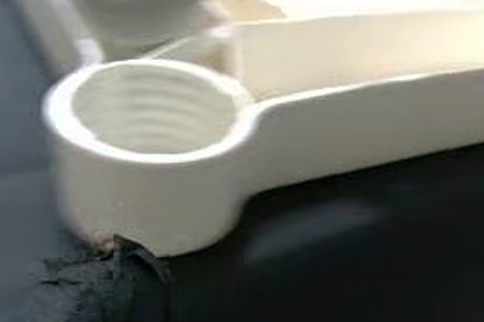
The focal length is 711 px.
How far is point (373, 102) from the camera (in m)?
0.248
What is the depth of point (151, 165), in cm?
19.3
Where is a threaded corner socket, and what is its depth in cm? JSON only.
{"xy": [149, 116], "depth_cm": 22.8}
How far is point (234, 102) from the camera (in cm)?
21.7
